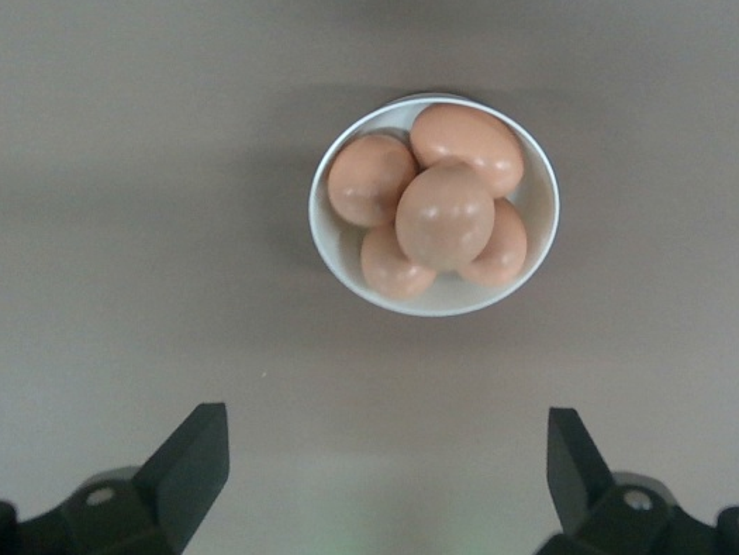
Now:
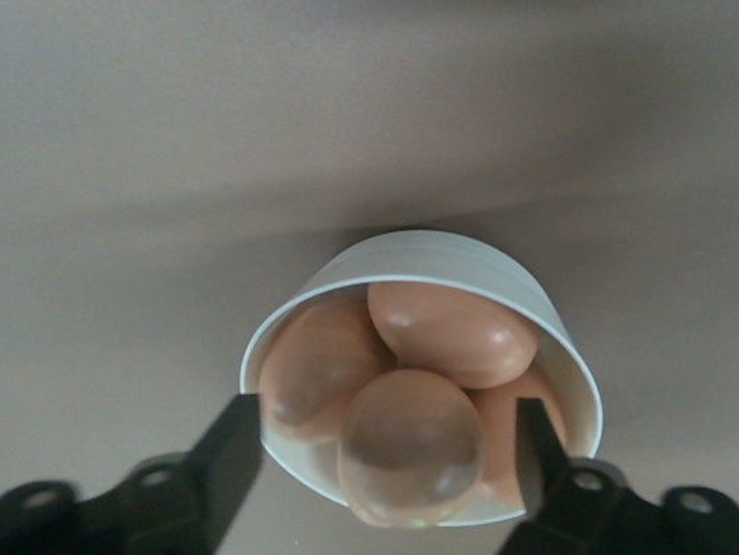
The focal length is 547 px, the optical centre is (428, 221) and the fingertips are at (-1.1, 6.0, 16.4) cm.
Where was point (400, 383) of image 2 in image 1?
[443, 173]
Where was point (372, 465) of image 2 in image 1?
[424, 232]
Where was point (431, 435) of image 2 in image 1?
[470, 211]
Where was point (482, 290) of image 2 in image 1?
[502, 119]
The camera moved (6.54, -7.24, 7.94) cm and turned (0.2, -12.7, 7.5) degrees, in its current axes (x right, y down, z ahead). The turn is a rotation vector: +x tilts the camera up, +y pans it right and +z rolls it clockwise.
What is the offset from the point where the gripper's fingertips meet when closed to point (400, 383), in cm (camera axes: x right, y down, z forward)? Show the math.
Match in image 1: (443, 173)
Lens distortion: small
Corrected for the turn = (443, 173) rotated by (-0.2, 12.7, -7.5) degrees = (560, 164)
Shift in y = 164 - 383 = -219 px
Pixels from centre = 164 - 221 = -57 px
Depth = (focal length * move down - pixels from centre * move ahead) / shift = (547 * (-7.24) - (-57) * 7.94) / (-219) = (-3960.28 - (-452.58)) / (-219) = -3507.7 / (-219) = 16.0 cm
Right of the camera = (x - centre x) * depth / focal length = (400 - 428) * 16.0 / 547 = -0.8 cm
Down from the camera = (y - centre y) * depth / focal length = (383 - 221) * 16.0 / 547 = 4.7 cm
From the fingertips = (right, down, depth) - fingertips = (-0.8, 4.7, 16.0) - (-1.1, 6.0, 16.4) = (0.3, -1.3, -0.4) cm
Would the fingertips close on that exact spot? maybe
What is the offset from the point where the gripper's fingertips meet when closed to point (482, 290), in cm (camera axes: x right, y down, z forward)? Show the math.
Match in image 1: (502, 119)
Lens distortion: small
Corrected for the turn = (502, 119) rotated by (-0.2, 12.7, -7.5) degrees = (616, 98)
Shift in y = 98 - 290 = -192 px
Pixels from centre = 98 - 221 = -123 px
Depth = (focal length * move down - pixels from centre * move ahead) / shift = (547 * (-7.24) - (-123) * 7.94) / (-192) = (-3960.28 - (-976.62)) / (-192) = -2983.66 / (-192) = 15.5 cm
Right of the camera = (x - centre x) * depth / focal length = (482 - 428) * 15.5 / 547 = 1.5 cm
Down from the camera = (y - centre y) * depth / focal length = (290 - 221) * 15.5 / 547 = 2.0 cm
From the fingertips = (right, down, depth) - fingertips = (1.5, 2.0, 15.5) - (-1.1, 6.0, 16.4) = (2.6, -4.0, -0.9) cm
Would the fingertips close on that exact spot? no
